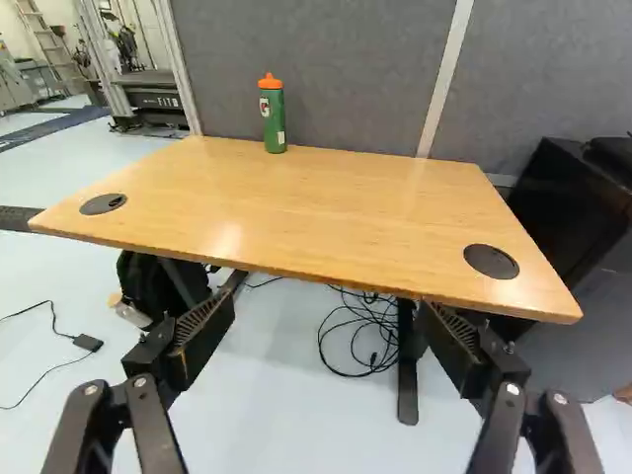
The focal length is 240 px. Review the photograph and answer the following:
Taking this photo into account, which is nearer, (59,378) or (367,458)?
(367,458)

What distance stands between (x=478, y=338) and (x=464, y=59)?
0.827 metres

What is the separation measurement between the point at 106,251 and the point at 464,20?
1961 millimetres

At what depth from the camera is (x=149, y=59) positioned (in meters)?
5.623

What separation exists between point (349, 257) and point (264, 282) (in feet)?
2.932

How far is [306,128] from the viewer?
84.3 centimetres

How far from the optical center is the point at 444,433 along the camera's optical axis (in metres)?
0.762

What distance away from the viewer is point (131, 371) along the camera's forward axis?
10.3 cm

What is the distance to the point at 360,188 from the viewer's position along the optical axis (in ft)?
2.042

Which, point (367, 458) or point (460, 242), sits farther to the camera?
point (367, 458)

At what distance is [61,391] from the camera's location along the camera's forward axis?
82.7cm

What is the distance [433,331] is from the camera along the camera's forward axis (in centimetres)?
15.9

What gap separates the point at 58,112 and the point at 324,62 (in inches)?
214.03

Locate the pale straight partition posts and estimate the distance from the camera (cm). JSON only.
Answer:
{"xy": [446, 74], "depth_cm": 67.0}

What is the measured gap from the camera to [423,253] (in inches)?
17.10

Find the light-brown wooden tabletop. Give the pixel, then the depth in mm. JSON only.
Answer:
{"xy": [327, 206], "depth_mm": 547}

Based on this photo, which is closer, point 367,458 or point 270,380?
point 367,458

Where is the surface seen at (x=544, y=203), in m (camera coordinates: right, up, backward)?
(0.634, 0.123, -0.666)

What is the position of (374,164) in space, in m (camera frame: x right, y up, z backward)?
(0.160, 0.262, -0.749)
